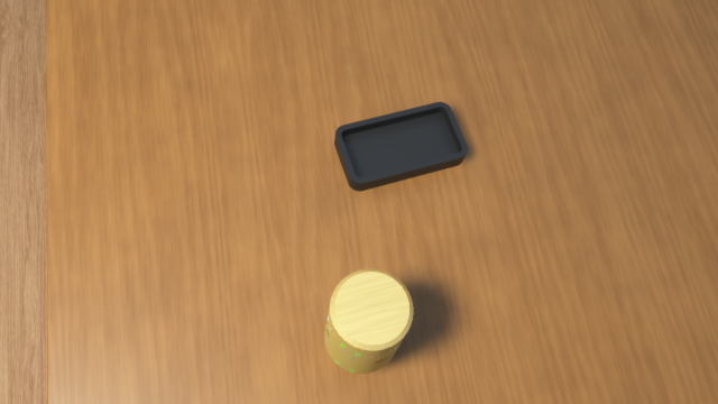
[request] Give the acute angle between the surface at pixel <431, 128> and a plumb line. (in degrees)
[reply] 90
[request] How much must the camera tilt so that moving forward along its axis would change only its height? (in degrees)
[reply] 25
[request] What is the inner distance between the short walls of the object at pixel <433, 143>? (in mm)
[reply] 126
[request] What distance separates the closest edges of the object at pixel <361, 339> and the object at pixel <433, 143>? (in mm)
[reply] 127
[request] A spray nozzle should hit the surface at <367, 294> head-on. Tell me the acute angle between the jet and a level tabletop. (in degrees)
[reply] 90
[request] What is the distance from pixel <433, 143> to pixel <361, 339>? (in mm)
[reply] 289
